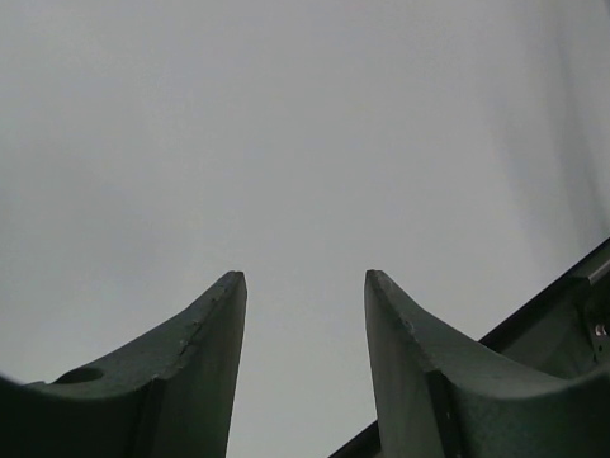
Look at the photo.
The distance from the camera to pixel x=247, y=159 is 31.3 centimeters.
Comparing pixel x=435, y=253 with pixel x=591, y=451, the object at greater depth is pixel x=435, y=253.
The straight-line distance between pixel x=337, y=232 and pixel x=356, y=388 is 11.4 centimeters.
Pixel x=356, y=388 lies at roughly 35.8 centimeters from the camera.
